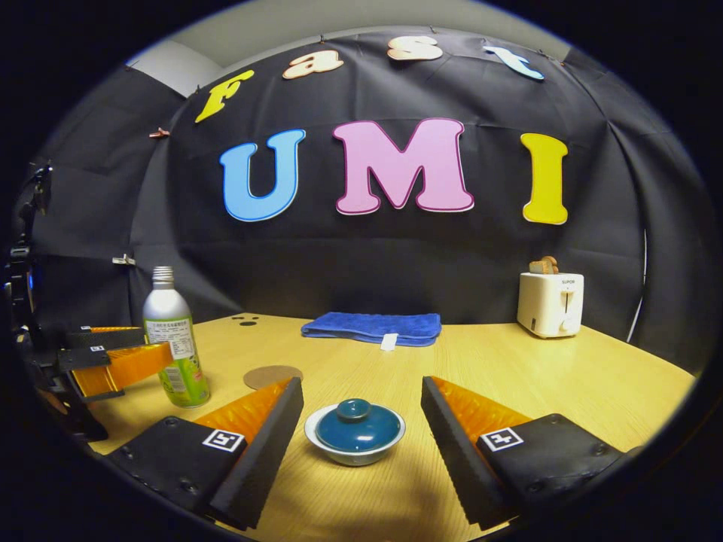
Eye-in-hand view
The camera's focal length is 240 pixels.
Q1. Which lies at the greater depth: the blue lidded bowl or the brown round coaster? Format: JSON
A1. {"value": "brown round coaster"}

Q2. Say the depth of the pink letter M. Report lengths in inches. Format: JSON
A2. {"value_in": 22.3}

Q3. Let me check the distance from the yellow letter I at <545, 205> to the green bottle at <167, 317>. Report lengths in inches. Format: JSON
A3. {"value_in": 34.2}

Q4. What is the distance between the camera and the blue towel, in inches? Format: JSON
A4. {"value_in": 23.1}

